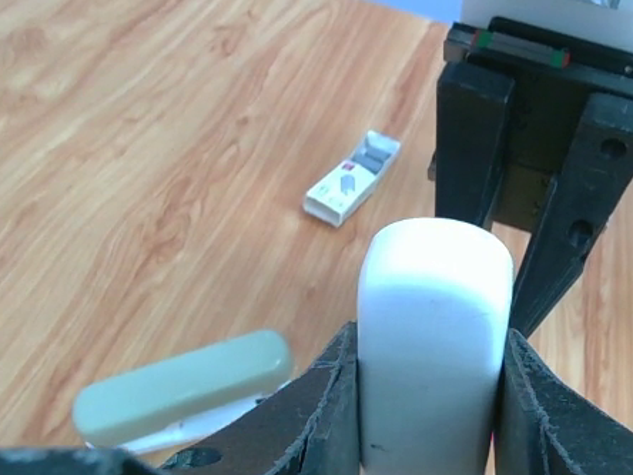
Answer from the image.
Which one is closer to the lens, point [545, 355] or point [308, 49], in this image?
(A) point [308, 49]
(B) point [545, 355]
B
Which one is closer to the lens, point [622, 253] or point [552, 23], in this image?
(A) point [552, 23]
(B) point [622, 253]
A
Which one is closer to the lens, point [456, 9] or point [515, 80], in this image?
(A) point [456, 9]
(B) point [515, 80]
B
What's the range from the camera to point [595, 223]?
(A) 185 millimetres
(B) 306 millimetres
A
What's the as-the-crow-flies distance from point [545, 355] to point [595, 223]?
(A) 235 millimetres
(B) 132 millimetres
A
